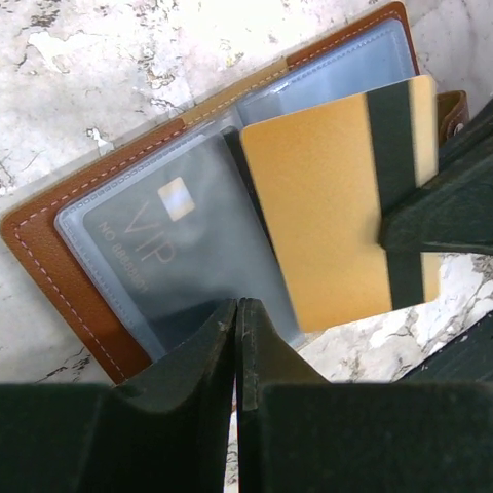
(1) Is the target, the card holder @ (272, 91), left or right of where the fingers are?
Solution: right
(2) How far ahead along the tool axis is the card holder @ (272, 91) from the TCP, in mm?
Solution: 46
